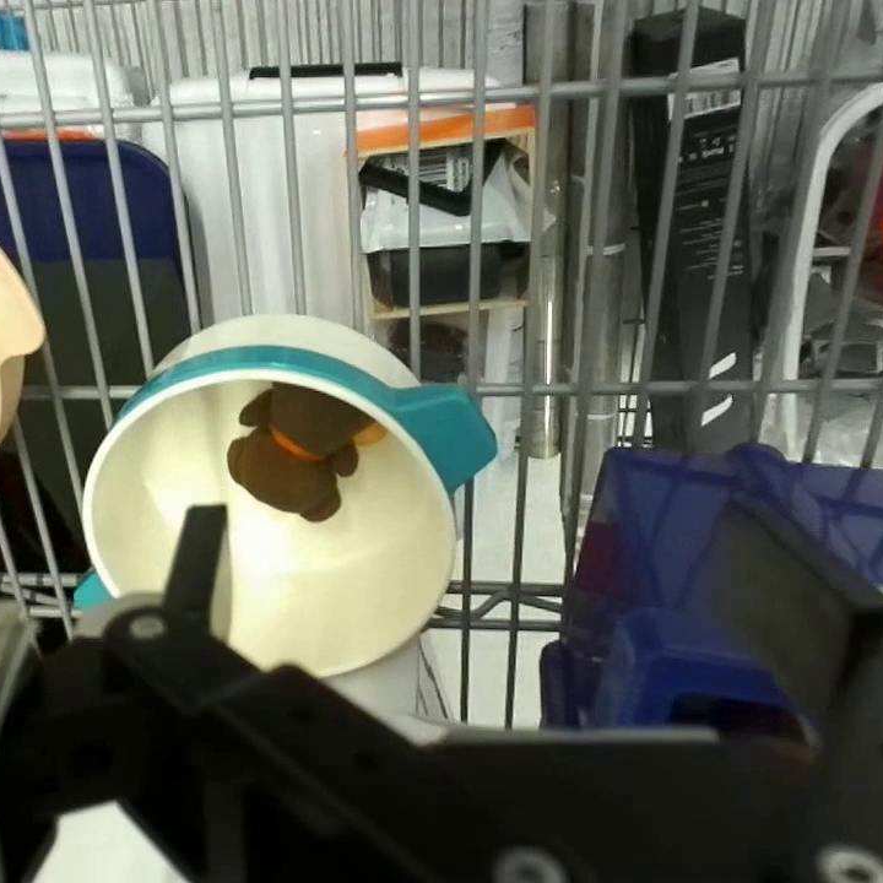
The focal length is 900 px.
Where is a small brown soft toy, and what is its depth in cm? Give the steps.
Pixel: (288, 461)
Opposite edges: (241, 414), (344, 476)
Size in pixels = √((344 - 241)² + (476 - 414)²) = 120 px
Real size ≈ 4.3 cm
Distance = focal length · real size / size in pixels = 900 · 4.3 / 120 = 32.2 cm
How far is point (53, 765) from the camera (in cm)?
10.5
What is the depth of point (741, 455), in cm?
31.1
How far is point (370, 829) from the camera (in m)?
0.074
